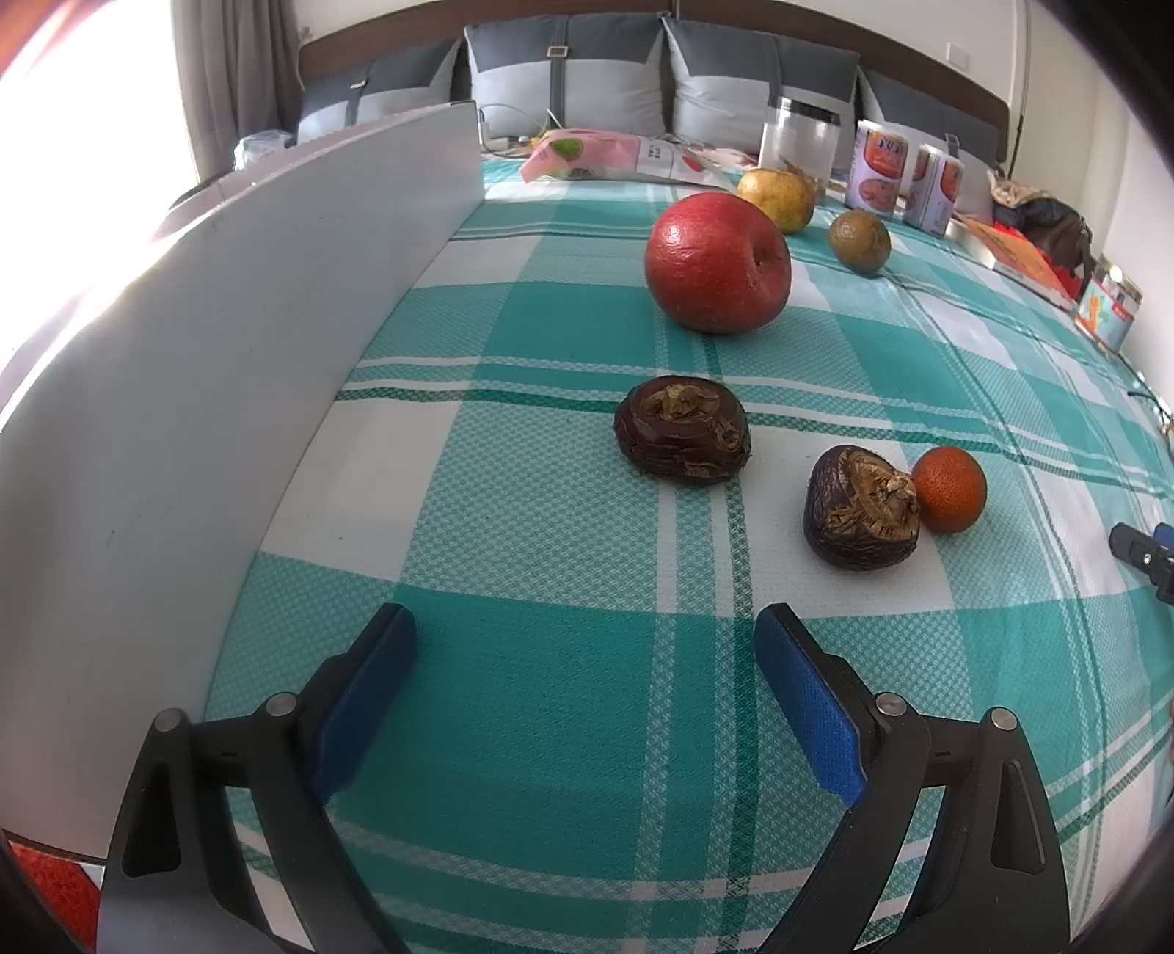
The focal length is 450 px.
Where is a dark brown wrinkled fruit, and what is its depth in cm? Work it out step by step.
Pixel: (683, 439)
Edges: (614, 430), (749, 430)
Size in pixels = 749 - 614 = 135 px
Physical size ≈ 4.3 cm
Distance = focal length * physical size / size in pixels = 450 * 4.3 / 135 = 14.3 cm
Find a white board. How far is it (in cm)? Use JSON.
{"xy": [221, 382], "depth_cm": 10.5}
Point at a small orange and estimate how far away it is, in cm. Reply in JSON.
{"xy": [951, 489], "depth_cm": 11.4}
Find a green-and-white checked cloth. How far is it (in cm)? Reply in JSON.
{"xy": [558, 734], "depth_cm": 9.7}
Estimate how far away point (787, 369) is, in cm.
18.1
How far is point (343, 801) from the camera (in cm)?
8.2
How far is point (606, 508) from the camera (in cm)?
13.8
